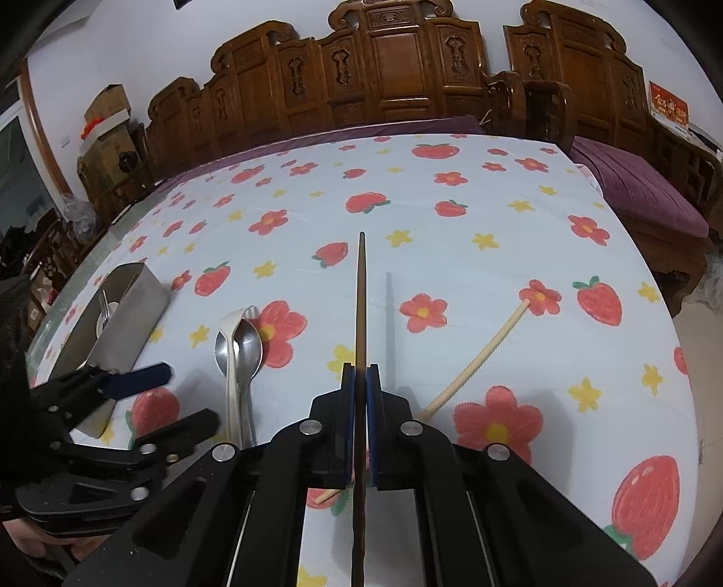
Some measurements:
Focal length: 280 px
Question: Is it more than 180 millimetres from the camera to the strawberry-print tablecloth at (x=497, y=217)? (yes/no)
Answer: yes

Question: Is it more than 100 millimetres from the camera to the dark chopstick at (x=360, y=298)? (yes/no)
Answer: yes

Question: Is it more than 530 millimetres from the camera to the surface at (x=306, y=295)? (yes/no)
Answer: no

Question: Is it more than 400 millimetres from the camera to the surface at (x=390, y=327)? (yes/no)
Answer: no

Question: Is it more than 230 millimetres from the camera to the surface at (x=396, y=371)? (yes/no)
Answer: no

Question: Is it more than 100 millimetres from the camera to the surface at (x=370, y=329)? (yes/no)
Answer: yes

